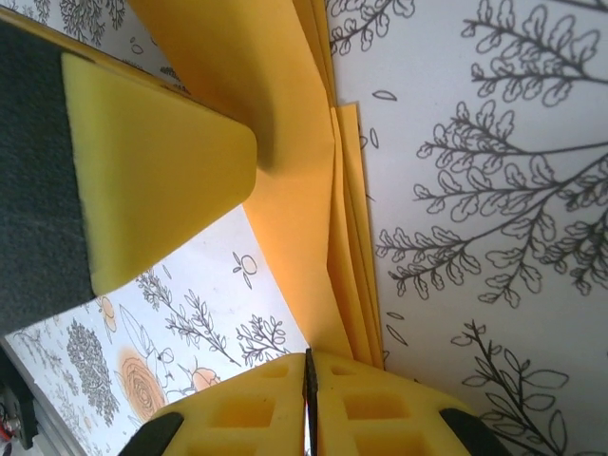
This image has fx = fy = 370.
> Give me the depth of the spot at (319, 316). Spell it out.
nine centimetres
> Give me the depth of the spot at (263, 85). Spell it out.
eight centimetres
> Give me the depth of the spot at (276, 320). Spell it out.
ten centimetres
